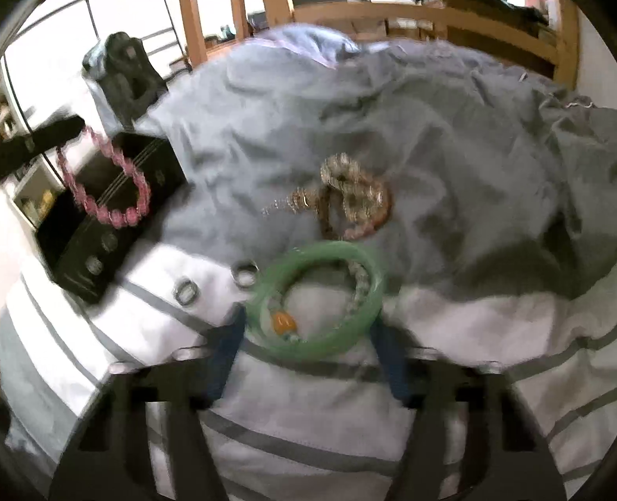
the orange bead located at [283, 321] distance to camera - 13.4 centimeters
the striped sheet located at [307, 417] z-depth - 9.7 centimeters
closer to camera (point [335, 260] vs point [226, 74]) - point [335, 260]
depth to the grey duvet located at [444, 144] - 15.9 centimeters
